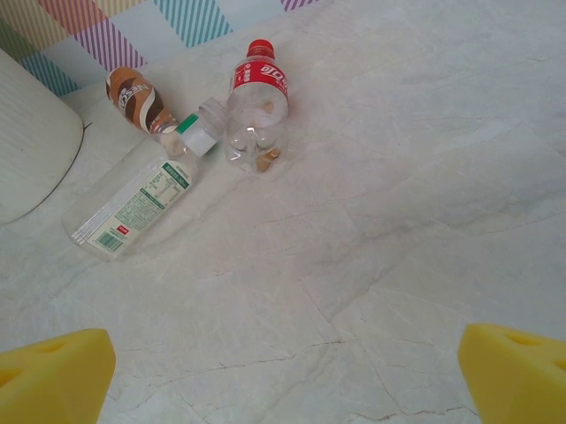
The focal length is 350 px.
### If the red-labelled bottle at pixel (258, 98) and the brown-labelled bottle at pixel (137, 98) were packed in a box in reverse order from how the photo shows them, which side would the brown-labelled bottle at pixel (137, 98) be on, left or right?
Right

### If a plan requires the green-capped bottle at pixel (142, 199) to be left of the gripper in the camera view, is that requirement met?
Yes

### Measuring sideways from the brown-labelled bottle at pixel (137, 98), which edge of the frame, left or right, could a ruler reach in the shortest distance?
Left

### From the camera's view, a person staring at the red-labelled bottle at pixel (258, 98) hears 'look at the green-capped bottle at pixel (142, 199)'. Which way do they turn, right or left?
Left

